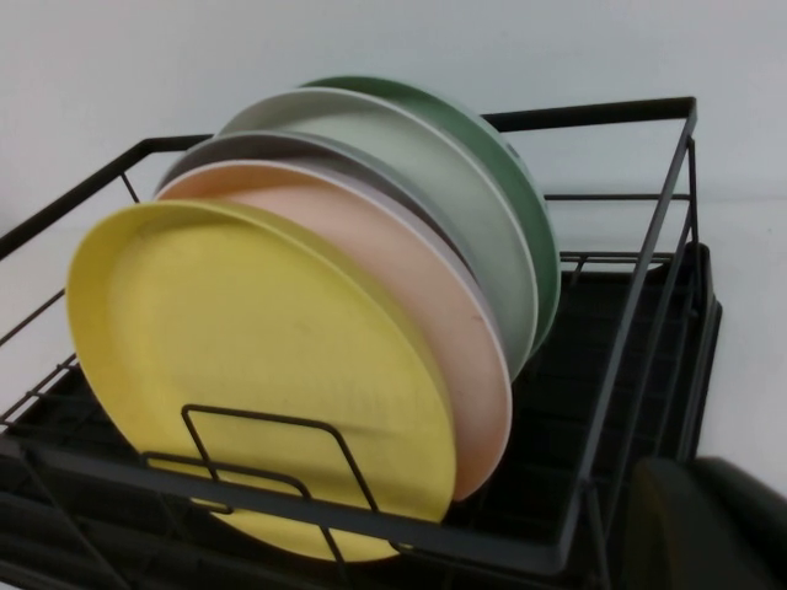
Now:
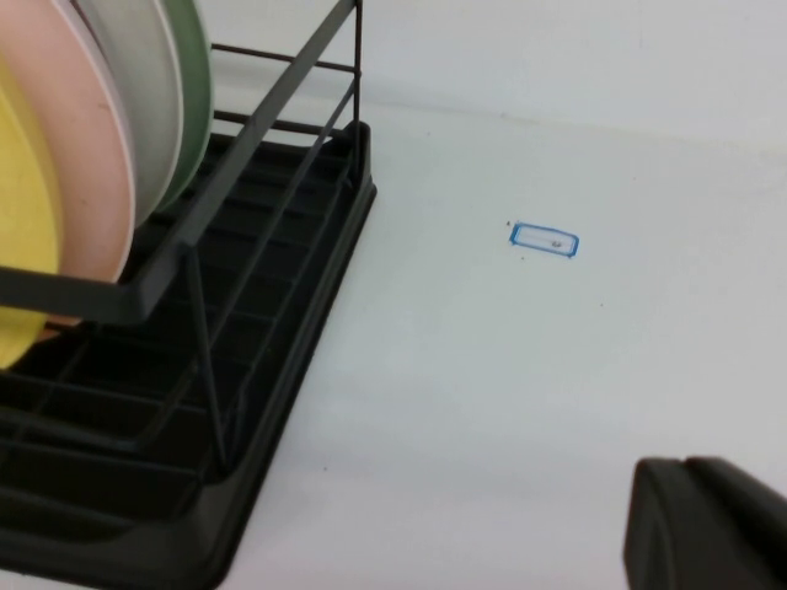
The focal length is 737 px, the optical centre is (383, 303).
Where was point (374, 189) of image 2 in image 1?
[719, 307]
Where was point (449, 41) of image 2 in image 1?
[786, 133]
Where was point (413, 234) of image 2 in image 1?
[775, 360]
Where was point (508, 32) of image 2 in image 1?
out of view
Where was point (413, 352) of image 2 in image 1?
out of view
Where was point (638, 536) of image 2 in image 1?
on the gripper
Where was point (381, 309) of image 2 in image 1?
[752, 455]
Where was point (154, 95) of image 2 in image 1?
[510, 285]
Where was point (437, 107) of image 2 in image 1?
[778, 202]
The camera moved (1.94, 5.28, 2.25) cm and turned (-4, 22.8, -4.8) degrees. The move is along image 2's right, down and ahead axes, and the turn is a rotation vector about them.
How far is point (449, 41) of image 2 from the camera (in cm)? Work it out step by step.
Same point in image 1: (786, 133)
Lens distortion: small
Corrected for the turn = (786, 133) rotated by (4, -22.8, 4.8) degrees = (475, 121)
Parallax in y = 121 - 41 = 80 px
Pixels from centre = 121 - 303 = -182 px
Depth = (focal length * move down - pixels from centre * move ahead) / parallax = (737 * 5.28 - (-182) * 2.25) / 80 = (3891.36 - (-409.5)) / 80 = 4300.86 / 80 = 53.8 cm
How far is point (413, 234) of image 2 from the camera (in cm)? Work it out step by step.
Same point in image 1: (775, 360)
Lens distortion: small
Corrected for the turn = (775, 360) rotated by (4, -22.8, 4.8) degrees = (446, 322)
Parallax in y = 322 - 234 = 88 px
Pixels from centre = 322 - 303 = 19 px
Depth = (focal length * move down - pixels from centre * move ahead) / parallax = (737 * 5.28 - 19 * 2.25) / 88 = (3891.36 - 42.75) / 88 = 3848.61 / 88 = 43.7 cm
